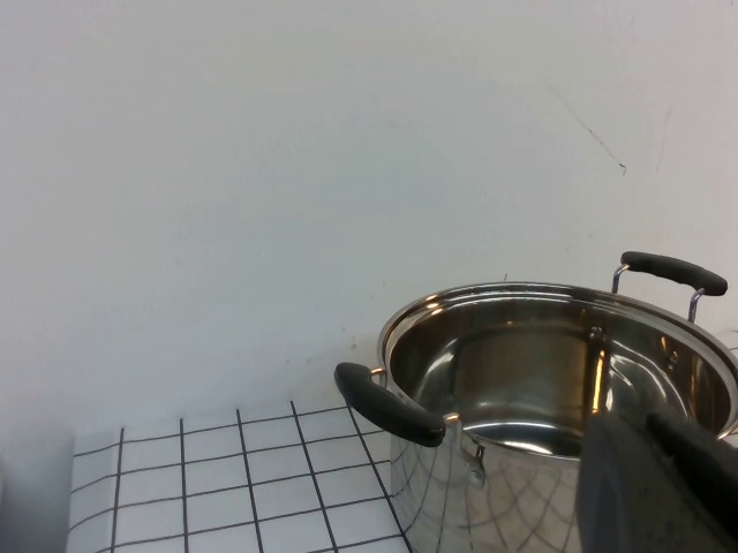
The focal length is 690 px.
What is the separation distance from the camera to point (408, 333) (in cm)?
48.3

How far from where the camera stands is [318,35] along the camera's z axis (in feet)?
1.684

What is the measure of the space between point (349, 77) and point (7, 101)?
0.240 meters

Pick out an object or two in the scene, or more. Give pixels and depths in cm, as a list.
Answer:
- pot [554, 399]: 55.0 cm

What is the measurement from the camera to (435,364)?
0.519m

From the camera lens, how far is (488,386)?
1.808ft

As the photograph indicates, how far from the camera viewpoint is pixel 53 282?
530mm

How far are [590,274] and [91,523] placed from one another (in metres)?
0.491

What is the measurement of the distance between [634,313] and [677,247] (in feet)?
0.751

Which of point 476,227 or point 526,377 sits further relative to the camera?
point 476,227

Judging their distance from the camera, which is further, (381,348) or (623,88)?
(623,88)

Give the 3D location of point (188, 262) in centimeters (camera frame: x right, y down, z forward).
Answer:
(-14.6, -1.4, 55.5)

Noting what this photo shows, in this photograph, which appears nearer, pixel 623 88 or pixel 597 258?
pixel 623 88

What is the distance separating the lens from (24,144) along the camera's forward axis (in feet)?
1.589

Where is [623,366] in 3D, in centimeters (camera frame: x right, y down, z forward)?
(18.7, 6.5, 51.6)

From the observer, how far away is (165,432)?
0.591 m

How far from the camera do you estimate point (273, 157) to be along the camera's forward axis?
541 mm

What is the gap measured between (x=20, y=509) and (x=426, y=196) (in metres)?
0.443
